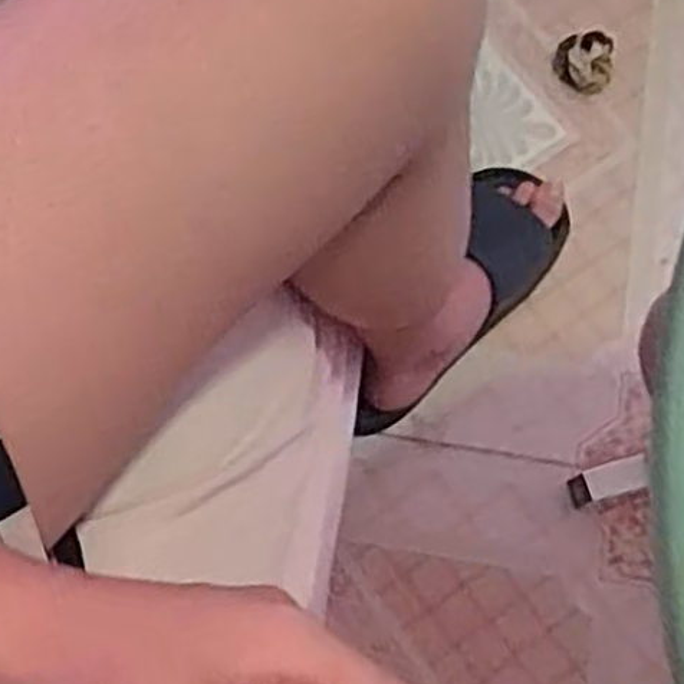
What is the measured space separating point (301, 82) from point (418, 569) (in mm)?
547

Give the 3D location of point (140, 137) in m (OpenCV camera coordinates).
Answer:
(-0.064, -0.065, 0.321)

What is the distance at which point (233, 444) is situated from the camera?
0.481 meters

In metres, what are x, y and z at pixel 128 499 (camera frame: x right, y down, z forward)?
(-0.098, 0.072, 0.457)

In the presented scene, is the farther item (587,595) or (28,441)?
(587,595)

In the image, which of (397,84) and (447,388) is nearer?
(397,84)

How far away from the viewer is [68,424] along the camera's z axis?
353 mm

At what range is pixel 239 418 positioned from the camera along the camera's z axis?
0.484m

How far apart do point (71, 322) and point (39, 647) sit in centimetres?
11.2

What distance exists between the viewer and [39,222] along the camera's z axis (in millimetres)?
318

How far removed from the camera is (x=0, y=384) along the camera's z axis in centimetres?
32.9

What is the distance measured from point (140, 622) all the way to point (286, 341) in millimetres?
255

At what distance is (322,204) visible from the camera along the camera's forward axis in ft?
1.244

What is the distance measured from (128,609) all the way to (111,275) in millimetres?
113

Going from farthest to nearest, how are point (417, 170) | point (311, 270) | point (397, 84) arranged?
point (311, 270), point (417, 170), point (397, 84)

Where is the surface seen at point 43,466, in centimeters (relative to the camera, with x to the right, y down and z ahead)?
(-10.8, 4.5, 35.8)

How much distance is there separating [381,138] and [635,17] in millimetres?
687

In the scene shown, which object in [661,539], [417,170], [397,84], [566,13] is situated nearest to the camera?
[661,539]

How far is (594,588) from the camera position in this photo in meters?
0.804

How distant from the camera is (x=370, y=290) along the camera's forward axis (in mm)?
519

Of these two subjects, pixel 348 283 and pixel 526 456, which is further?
pixel 526 456

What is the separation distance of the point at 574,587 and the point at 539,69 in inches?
18.45

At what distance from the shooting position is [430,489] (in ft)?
2.697
